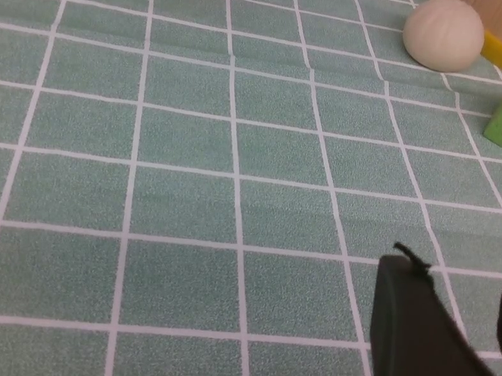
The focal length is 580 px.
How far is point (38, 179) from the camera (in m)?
0.237
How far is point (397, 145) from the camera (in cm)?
31.4
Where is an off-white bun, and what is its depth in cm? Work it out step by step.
Location: (443, 32)
Endpoints: (403, 34), (483, 34)
Apparent size = 483 − 403 = 80 px
True size ≈ 4.9 cm
Depth = focal length × true size ÷ apparent size = 580 × 4.9 ÷ 80 = 35.5 cm
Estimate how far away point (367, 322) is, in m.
0.233
